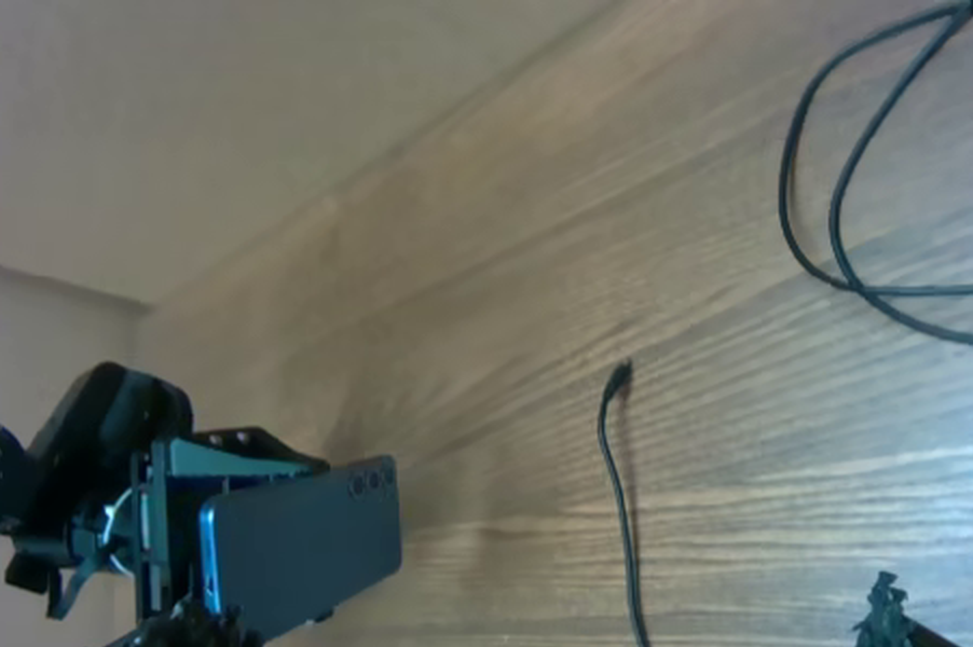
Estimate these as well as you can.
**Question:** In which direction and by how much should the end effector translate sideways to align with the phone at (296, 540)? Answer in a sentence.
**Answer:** The left-right offset of the phone at (296, 540) with respect to the end effector is 13.1 cm to the left.

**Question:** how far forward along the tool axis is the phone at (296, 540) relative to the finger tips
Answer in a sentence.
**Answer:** Looking down the gripper's axis, the fingertips are behind the phone at (296, 540) by 22.2 cm.

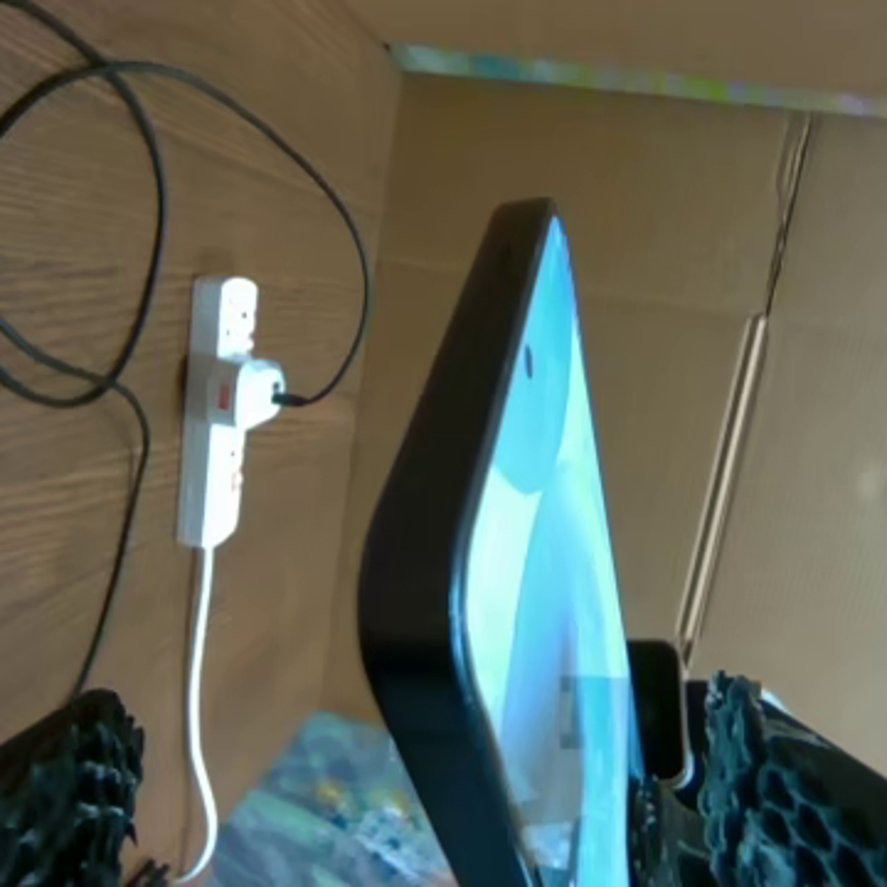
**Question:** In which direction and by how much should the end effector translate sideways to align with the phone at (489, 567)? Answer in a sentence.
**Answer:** The left-right offset of the phone at (489, 567) with respect to the end effector is 0.6 cm to the right.

